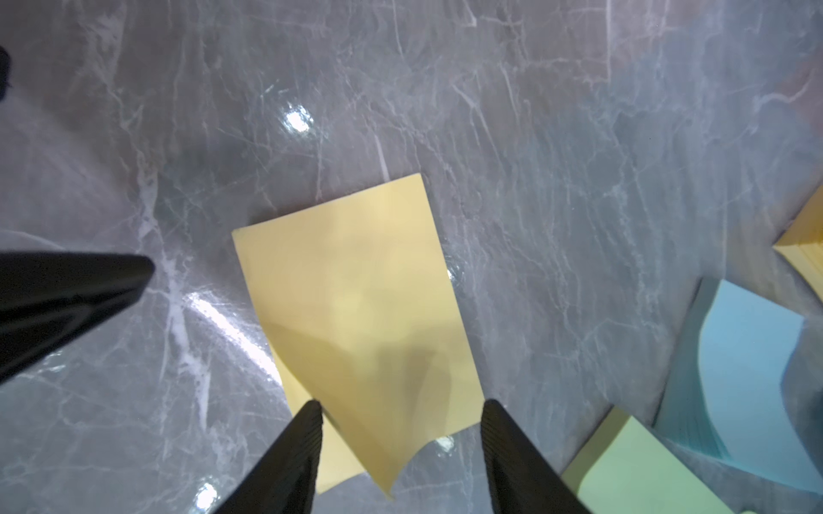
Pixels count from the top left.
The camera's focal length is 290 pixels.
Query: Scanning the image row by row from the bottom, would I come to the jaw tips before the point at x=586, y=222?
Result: yes
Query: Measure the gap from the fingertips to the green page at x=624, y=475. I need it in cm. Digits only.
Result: 11.6
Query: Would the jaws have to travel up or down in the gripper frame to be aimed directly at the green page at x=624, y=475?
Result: down
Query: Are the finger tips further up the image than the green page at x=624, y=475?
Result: yes
